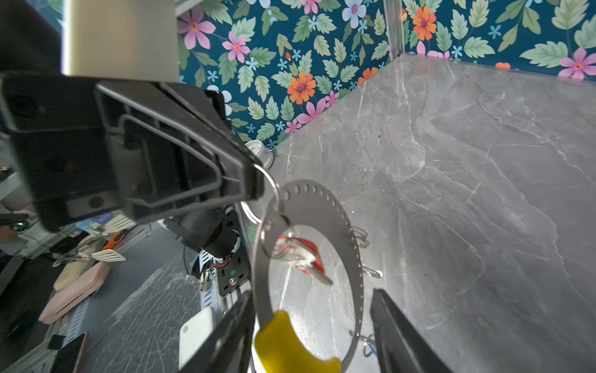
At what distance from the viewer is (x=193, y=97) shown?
0.106 meters

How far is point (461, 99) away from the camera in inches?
19.31

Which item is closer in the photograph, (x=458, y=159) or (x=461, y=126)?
(x=458, y=159)

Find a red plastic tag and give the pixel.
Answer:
(314, 248)

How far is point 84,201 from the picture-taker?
0.101 metres

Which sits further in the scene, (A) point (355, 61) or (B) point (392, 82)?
(A) point (355, 61)

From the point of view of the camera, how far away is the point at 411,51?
28.89 inches

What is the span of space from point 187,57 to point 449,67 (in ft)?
2.318

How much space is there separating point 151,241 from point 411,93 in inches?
33.07

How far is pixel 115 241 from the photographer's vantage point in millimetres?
675

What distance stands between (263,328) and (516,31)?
70.9cm

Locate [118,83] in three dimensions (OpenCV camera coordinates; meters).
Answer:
(-0.085, -0.039, 0.091)

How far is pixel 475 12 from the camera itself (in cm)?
51.3

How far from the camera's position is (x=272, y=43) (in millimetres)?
608

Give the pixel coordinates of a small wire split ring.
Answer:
(272, 187)

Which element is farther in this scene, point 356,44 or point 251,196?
point 356,44

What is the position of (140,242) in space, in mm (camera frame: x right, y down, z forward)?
(-524, 177, 633)

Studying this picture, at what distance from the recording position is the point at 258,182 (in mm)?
81

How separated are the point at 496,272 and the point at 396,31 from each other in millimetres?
751
